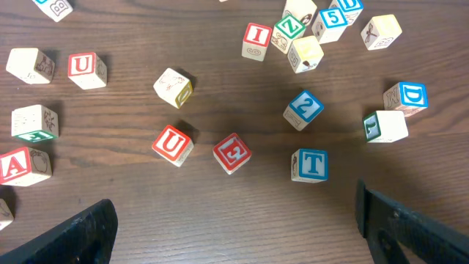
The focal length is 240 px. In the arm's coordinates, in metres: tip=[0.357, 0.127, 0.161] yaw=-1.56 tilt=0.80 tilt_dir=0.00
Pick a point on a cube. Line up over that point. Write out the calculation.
Cube: pixel (30, 65)
Spot straight below the gripper: (230, 221)
Offset right in the picture ≈ -0.229 m
Offset up in the picture ≈ 0.162 m
Picture right, in the arm's axes = (cos(yaw), sin(yaw)) = (cos(-1.56), sin(-1.56)) = (0.011, -1.000)
Picture up, in the arm's axes = (-sin(yaw), cos(yaw)) = (1.000, 0.011)
Move = offset right × picture right + offset up × picture up = -0.229 × (0.011, -1.000) + 0.162 × (1.000, 0.011) = (0.159, 0.231) m
New position = tip + move = (0.357, 0.127) + (0.159, 0.231) = (0.516, 0.358) m
Distance to move = √(0.159² + 0.231²) = 0.280 m
Lined up already (within 0.02 m)? 0.280 ≥ 0.02, so no
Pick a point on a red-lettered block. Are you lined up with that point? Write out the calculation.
Red-lettered block: pixel (231, 152)
Spot straight below the gripper: (230, 221)
Offset right in the picture ≈ 0.002 m
Offset up in the picture ≈ 0.066 m
Picture right, in the arm's axes = (cos(yaw), sin(yaw)) = (cos(-1.56), sin(-1.56)) = (0.011, -1.000)
Picture up, in the arm's axes = (-sin(yaw), cos(yaw)) = (1.000, 0.011)
Move = offset right × picture right + offset up × picture up = 0.002 × (0.011, -1.000) + 0.066 × (1.000, 0.011) = (0.066, -0.001) m
New position = tip + move = (0.357, 0.127) + (0.066, -0.001) = (0.423, 0.126) m
Distance to move = √(0.066² + (-0.001)²) = 0.066 m
Lined up (within 0.02 m)? 0.066 ≥ 0.02, so no
